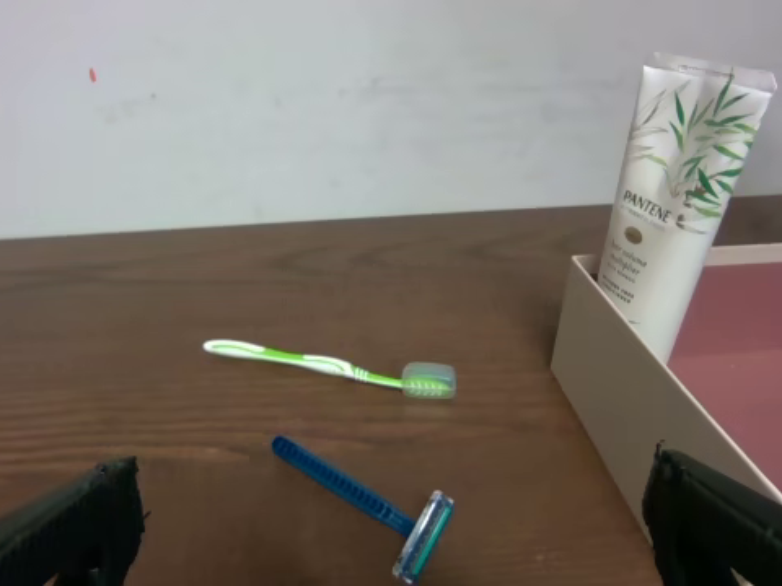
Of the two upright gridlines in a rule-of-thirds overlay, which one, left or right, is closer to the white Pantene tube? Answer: right
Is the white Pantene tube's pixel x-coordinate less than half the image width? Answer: no
